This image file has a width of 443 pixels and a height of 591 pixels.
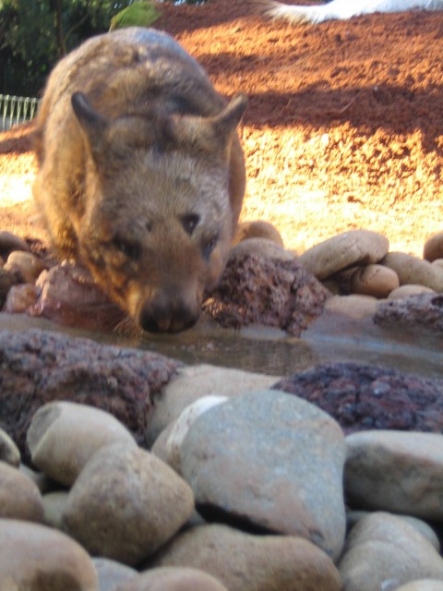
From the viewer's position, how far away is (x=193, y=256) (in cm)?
451

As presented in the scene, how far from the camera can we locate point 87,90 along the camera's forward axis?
5.66 metres

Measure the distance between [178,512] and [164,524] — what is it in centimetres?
4

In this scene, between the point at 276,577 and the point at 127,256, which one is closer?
the point at 276,577

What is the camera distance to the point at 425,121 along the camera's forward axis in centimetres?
894

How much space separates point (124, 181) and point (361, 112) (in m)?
4.79

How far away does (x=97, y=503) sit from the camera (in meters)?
1.83

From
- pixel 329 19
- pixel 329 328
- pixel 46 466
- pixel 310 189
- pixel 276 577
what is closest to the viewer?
pixel 276 577

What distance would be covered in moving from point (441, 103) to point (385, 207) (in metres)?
1.51

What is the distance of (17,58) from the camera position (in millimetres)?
16219

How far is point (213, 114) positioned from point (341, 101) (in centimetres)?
396

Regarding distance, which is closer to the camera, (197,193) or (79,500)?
(79,500)

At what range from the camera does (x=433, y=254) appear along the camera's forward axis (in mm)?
6934

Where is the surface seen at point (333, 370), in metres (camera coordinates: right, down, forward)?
(0.37, 0.25, 3.08)

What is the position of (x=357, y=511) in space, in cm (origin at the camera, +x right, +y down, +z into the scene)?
(35, 55, 236)

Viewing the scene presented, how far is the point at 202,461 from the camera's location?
212 cm

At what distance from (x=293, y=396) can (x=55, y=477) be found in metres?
0.63

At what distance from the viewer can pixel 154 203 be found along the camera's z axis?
464 cm

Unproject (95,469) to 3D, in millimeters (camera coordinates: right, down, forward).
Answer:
(-257, 356, 1896)

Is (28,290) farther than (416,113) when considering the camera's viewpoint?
No

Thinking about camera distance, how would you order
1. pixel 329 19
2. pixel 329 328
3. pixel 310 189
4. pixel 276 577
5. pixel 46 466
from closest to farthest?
pixel 276 577 < pixel 46 466 < pixel 329 328 < pixel 310 189 < pixel 329 19

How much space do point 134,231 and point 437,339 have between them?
2006 millimetres

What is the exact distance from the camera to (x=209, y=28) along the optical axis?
1261cm
